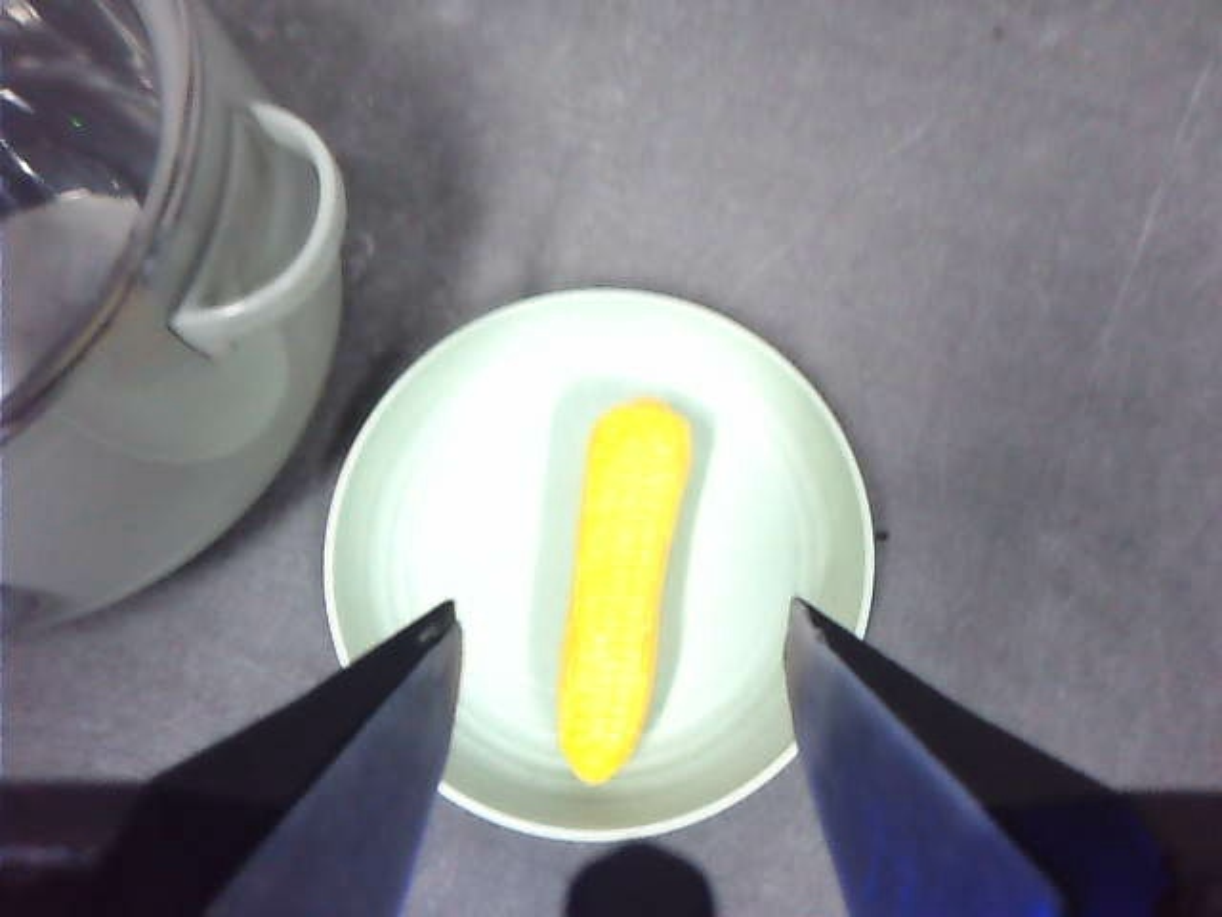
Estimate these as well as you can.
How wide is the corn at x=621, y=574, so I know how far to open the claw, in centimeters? 3.4 cm
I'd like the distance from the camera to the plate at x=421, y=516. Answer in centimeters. 33.9 cm
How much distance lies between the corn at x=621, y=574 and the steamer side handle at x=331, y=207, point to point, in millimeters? 149 mm
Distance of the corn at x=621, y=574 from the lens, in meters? 0.299 m
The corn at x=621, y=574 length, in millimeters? 136 mm
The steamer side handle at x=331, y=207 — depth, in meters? 0.245 m
